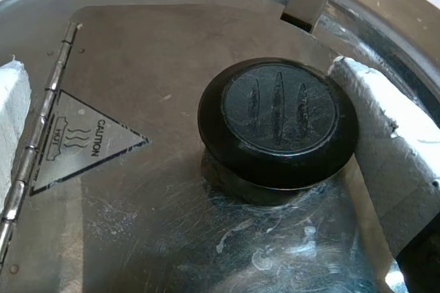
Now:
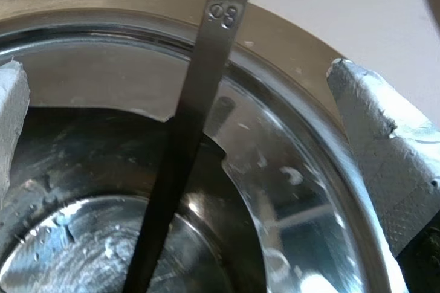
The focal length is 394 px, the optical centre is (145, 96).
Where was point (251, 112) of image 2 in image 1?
[341, 39]
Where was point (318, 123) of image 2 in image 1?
[409, 50]
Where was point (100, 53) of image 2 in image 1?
out of view
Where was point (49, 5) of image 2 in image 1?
out of view
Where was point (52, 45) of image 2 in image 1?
out of view
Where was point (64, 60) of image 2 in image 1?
out of view
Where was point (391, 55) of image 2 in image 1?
out of view
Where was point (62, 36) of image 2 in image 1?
out of view
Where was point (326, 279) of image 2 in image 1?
hidden
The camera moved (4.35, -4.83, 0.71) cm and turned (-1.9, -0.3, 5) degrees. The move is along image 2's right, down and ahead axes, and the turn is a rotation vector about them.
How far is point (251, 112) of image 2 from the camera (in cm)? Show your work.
Match in image 1: (341, 39)
Lens distortion: small
With the camera's turn undone = (341, 39) rotated by (1.9, 0.3, -5) degrees = (338, 8)
Parallax in y = 8 - 112 = -104 px
Pixels from centre = 8 - 96 = -88 px
Depth = (focal length * move down - pixels from centre * move ahead) / parallax = (394 * (-4.83) - (-88) * 0.71) / (-104) = (-1903.02 - (-62.48)) / (-104) = -1840.54 / (-104) = 17.7 cm
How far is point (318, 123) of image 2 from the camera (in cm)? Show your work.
Match in image 1: (409, 50)
Lens distortion: small
With the camera's turn undone = (409, 50) rotated by (1.9, 0.3, -5) degrees = (408, 13)
Parallax in y = 13 - 123 = -110 px
Pixels from centre = 13 - 96 = -83 px
Depth = (focal length * move down - pixels from centre * move ahead) / parallax = (394 * (-4.83) - (-83) * 0.71) / (-110) = (-1903.02 - (-58.93)) / (-110) = -1844.09 / (-110) = 16.8 cm
